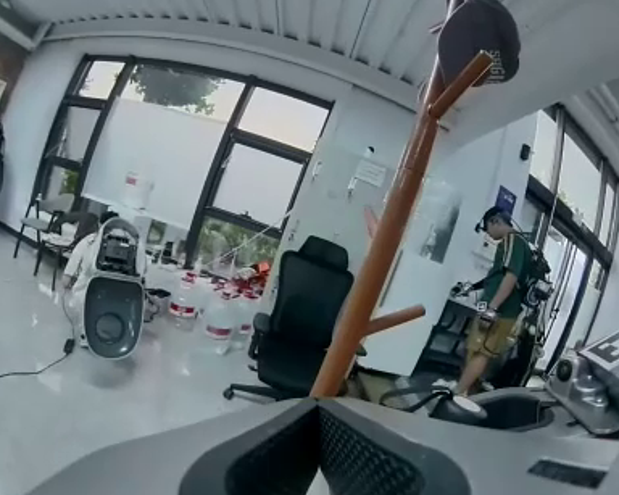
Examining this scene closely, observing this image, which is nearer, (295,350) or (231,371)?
(295,350)

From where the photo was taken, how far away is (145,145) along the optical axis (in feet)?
8.00

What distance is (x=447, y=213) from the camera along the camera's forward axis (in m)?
1.97

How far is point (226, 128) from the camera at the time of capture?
7.972 ft

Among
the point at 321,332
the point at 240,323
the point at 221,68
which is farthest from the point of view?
the point at 221,68

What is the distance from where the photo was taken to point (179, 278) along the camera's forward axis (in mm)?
1971

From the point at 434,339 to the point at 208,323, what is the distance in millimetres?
2128

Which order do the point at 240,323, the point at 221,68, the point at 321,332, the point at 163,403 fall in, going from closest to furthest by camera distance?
the point at 163,403 → the point at 321,332 → the point at 240,323 → the point at 221,68

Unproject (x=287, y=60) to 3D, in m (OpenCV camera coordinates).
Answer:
(-0.227, -1.846, 2.112)

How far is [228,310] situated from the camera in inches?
72.64

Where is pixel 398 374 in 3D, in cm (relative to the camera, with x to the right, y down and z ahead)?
(79.8, 113.3, 191.3)

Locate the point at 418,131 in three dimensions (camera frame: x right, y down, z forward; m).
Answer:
(0.133, -0.147, 0.275)

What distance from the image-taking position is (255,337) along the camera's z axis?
1.30 metres

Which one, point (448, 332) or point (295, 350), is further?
point (448, 332)

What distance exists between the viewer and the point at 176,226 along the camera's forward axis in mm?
2498

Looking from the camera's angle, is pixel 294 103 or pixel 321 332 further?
pixel 294 103

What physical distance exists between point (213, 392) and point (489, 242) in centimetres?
304.0

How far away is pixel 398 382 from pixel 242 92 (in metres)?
3.32

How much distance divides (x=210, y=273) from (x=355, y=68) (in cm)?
256.1

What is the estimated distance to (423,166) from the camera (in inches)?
10.91

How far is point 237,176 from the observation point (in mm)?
2515

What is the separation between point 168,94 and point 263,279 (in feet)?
8.00

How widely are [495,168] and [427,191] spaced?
4.210ft
